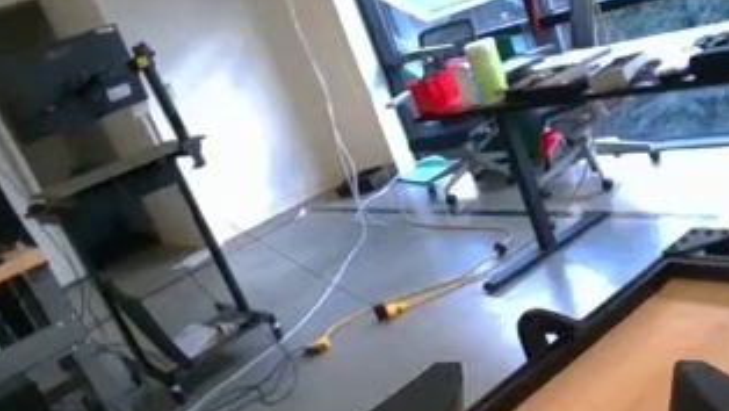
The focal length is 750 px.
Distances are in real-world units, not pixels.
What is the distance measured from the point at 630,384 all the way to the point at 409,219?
4.414 m

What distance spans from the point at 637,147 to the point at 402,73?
1.886m

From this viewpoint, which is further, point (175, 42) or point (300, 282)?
point (175, 42)

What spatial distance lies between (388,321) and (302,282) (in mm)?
1092

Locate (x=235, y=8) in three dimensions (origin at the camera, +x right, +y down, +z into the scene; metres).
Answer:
(-0.816, -1.292, 5.319)

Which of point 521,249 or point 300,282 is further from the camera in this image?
point 300,282

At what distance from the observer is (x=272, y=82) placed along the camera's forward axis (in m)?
5.440

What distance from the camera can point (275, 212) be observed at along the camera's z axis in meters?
5.479

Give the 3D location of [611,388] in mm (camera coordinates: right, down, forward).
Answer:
(218, 162, 630)

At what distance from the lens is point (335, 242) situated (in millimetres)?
5113

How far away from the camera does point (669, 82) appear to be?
2.054 metres

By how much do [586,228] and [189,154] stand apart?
188.8cm

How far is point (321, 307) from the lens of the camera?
13.036ft

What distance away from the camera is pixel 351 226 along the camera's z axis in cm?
535.2

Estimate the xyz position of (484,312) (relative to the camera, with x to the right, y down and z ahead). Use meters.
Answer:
(0.513, 0.458, 3.171)

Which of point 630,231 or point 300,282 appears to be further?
point 300,282

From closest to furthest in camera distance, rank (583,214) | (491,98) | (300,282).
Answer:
1. (491,98)
2. (583,214)
3. (300,282)

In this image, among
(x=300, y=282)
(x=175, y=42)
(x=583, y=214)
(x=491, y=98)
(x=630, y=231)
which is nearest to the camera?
(x=491, y=98)

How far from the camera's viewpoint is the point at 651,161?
428.8cm

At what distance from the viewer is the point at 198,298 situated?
4254 millimetres

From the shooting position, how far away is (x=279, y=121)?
17.953ft

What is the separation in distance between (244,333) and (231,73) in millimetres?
2073

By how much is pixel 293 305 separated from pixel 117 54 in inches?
61.04
